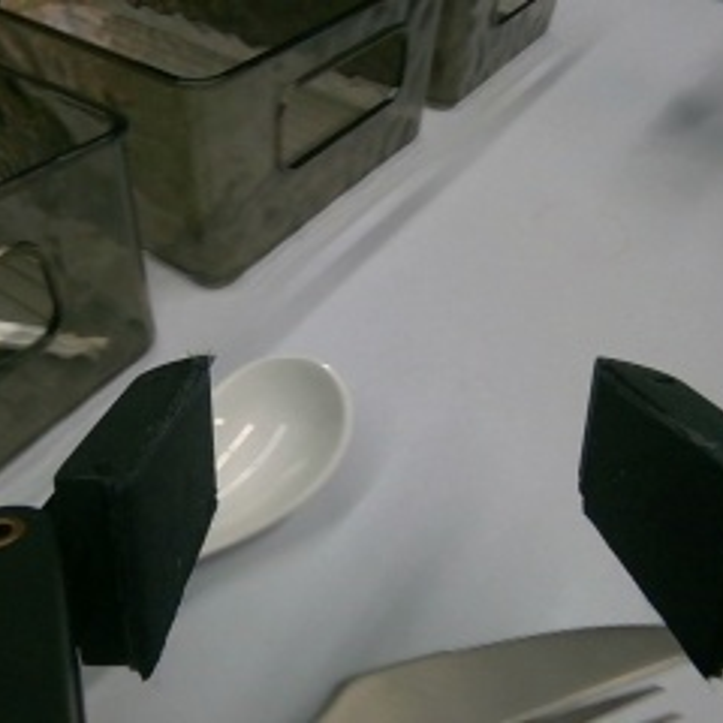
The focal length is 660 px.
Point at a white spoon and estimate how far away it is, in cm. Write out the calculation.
Location: (284, 405)
Opposite edges: (274, 522), (287, 359)
Apparent size = √((287 − 274)² + (522 − 359)²) = 164 px
Real size ≈ 4.6 cm
Depth = focal length × real size / apparent size = 660 × 4.6 / 164 = 18.5 cm
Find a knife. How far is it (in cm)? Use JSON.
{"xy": [552, 679], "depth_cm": 15.4}
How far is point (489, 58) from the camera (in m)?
0.35
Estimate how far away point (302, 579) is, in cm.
16.8
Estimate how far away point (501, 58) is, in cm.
36.7
